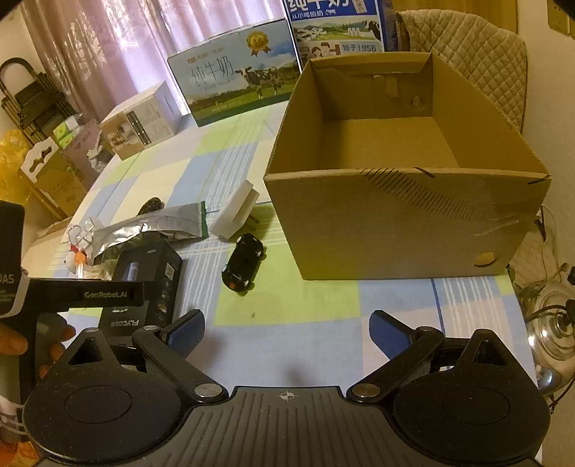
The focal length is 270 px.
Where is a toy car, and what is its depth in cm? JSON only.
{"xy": [244, 264], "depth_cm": 28.0}
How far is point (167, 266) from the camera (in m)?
0.290
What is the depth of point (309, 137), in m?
0.316
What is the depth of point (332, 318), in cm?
23.6
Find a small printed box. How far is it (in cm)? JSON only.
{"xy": [140, 124], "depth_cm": 54.9}
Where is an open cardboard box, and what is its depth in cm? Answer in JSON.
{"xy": [406, 223], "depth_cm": 17.9}
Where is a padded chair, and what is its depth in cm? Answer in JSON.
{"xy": [467, 54], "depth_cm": 42.3}
